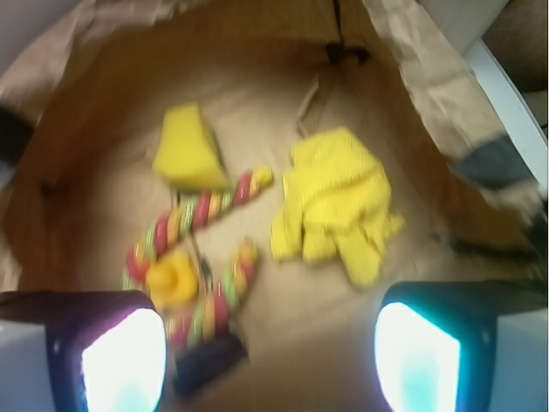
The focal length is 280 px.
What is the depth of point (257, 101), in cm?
21.2
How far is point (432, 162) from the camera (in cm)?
17.9
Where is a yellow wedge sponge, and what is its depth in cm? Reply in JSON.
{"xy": [187, 156], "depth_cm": 17.5}
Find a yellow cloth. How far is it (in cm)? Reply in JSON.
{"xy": [334, 214], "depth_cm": 15.7}
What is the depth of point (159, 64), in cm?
18.9
